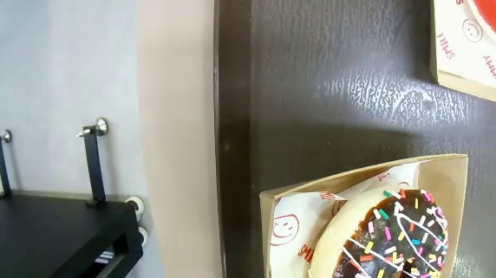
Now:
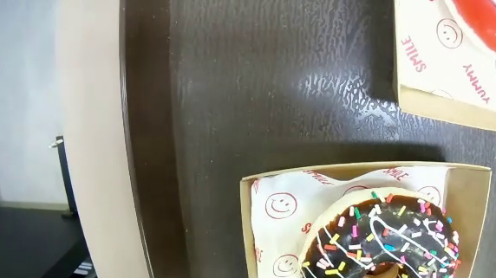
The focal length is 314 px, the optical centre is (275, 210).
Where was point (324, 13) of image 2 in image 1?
[377, 9]
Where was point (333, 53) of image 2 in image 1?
[384, 41]
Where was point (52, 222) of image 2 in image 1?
[76, 210]
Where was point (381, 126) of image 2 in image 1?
[421, 101]
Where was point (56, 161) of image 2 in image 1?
[82, 150]
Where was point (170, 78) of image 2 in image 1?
[250, 52]
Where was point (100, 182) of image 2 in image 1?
[173, 141]
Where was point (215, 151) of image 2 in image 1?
[285, 115]
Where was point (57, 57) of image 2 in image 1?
[140, 28]
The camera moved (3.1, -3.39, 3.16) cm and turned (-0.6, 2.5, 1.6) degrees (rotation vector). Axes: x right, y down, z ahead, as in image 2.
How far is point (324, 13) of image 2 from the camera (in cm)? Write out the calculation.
Match in image 1: (377, 9)
Lens distortion: too large to triangulate
Depth ≈ 14.2 cm
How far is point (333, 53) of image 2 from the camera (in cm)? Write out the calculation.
Match in image 1: (384, 41)
Lens distortion: too large to triangulate
Depth ≈ 15.1 cm
